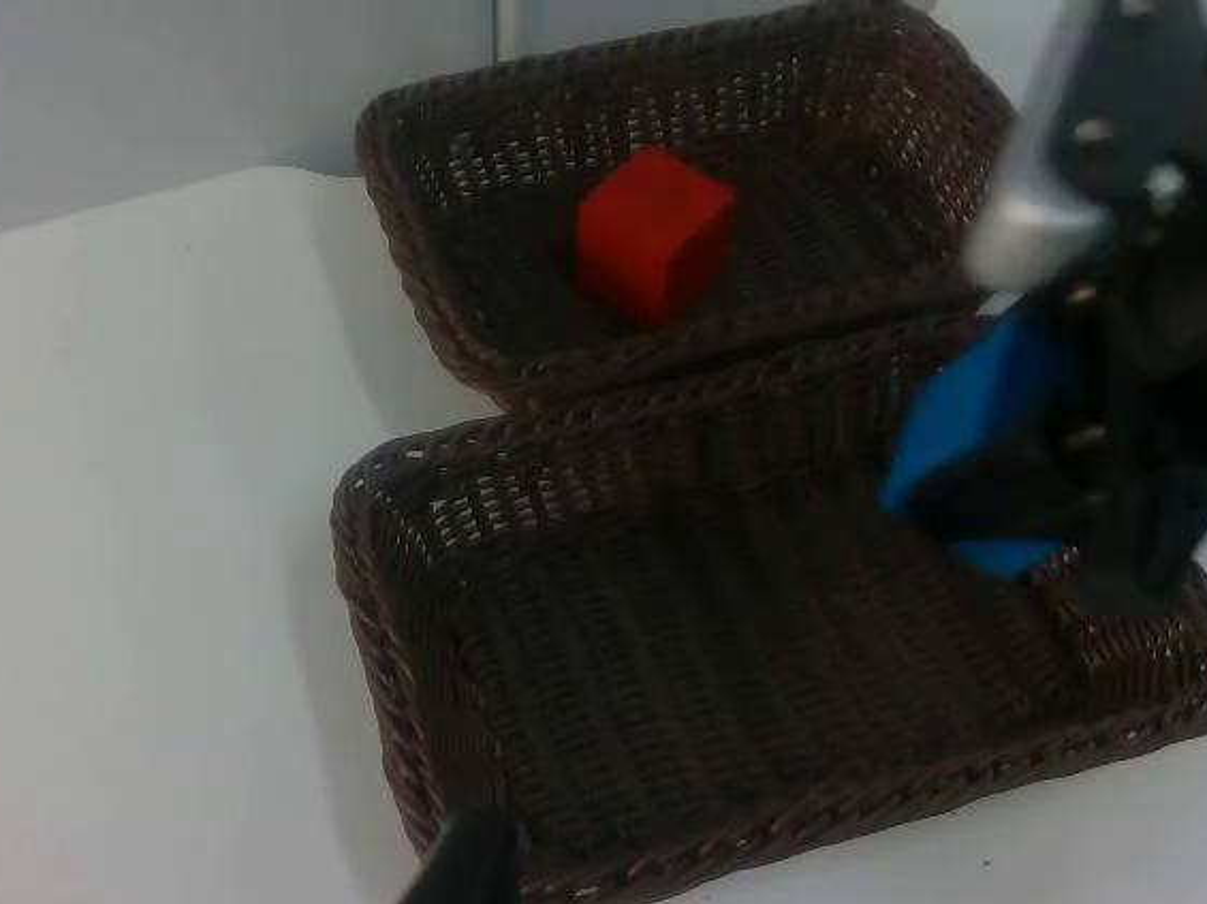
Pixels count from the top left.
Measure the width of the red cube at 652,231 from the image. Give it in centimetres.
7.1 cm

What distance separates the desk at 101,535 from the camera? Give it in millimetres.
549 mm

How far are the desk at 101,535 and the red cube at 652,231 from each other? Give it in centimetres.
26.4 cm

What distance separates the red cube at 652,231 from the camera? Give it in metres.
0.556 m

